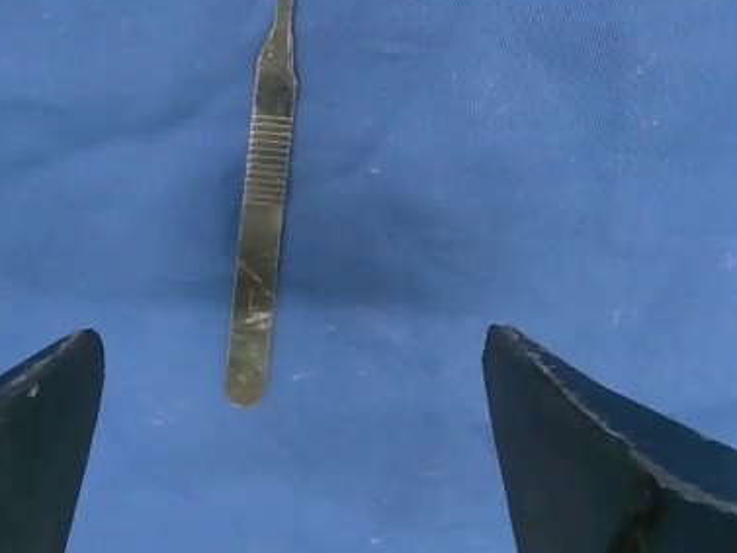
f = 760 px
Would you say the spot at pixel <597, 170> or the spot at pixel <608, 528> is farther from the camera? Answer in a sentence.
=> The spot at pixel <597, 170>, it's more distant.
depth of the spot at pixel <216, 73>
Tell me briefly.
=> Somewhere near 17.2 cm.
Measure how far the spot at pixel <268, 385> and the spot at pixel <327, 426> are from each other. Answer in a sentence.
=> They're about 2.0 cm apart.
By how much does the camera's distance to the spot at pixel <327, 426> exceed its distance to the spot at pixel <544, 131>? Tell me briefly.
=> Approximately 3.7 cm.
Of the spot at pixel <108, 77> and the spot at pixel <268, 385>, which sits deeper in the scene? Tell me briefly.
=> The spot at pixel <268, 385>, by depth.
